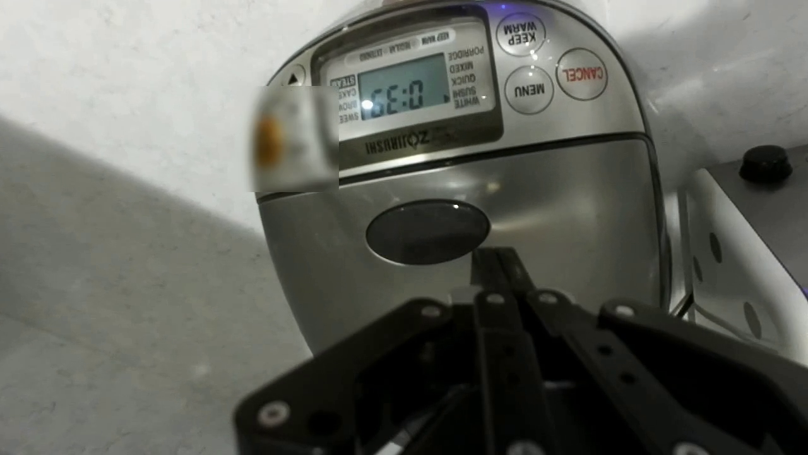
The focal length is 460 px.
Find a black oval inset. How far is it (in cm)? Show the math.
Location: (425, 232)
Edges: (366, 234), (489, 230)
Size in pixels = √((489 − 366)² + (234 − 230)²) = 123 px
Actual size ≈ 5.9 cm
Distance from the camera = focal length × actual size / size in pixels = 460 × 5.9 / 123 = 22.1 cm
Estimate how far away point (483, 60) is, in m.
0.20
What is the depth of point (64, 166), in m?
0.48
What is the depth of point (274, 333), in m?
0.59
